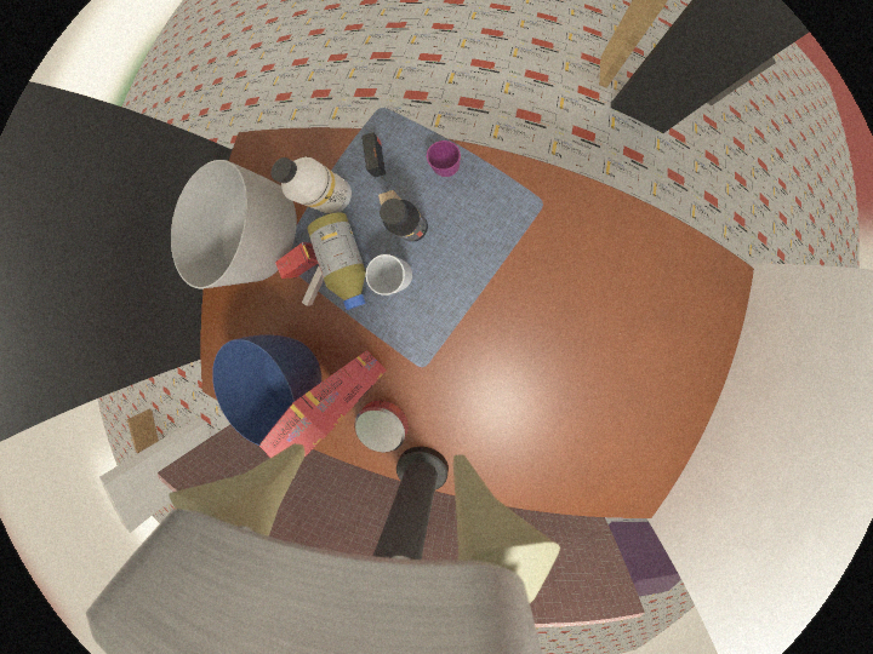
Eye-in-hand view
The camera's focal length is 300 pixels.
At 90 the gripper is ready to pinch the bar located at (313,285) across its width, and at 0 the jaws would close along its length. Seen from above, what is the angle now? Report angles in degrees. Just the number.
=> 60
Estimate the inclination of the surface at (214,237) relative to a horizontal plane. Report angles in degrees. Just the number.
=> 88
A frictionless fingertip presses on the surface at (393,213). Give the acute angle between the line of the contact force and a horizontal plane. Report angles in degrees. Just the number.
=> 90
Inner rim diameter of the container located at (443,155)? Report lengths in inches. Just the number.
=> 1.7
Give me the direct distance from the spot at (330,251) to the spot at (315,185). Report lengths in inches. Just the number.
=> 3.6
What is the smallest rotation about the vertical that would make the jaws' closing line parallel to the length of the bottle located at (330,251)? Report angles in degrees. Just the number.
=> 69
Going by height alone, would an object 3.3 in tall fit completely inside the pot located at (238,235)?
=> Yes
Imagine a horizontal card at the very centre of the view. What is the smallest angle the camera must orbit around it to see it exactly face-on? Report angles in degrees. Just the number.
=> 12
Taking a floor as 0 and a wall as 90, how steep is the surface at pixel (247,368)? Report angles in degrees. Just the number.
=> 76
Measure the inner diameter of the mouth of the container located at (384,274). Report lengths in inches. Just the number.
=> 1.9
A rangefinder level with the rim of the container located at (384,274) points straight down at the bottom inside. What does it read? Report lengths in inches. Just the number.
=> 2.2
